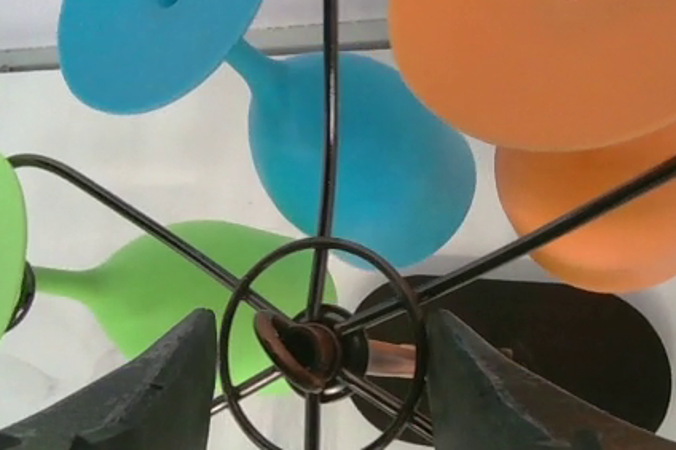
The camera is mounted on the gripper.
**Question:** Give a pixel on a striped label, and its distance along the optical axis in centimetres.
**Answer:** Not in the image

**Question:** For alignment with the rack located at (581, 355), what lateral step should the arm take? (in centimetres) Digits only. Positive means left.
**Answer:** -17.0

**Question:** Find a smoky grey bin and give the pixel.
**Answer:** Not in view

